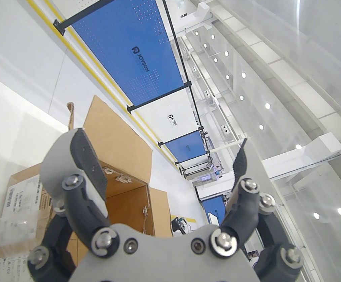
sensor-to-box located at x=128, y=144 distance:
0.42 m.
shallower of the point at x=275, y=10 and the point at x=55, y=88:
The point at x=55, y=88.
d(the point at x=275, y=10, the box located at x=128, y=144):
8.59 m.
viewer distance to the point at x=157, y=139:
3.71 m.
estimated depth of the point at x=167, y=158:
4.21 m.
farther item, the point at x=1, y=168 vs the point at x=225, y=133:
The point at x=225, y=133.
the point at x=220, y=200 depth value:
6.51 m.
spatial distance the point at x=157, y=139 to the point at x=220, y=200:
4.32 m.
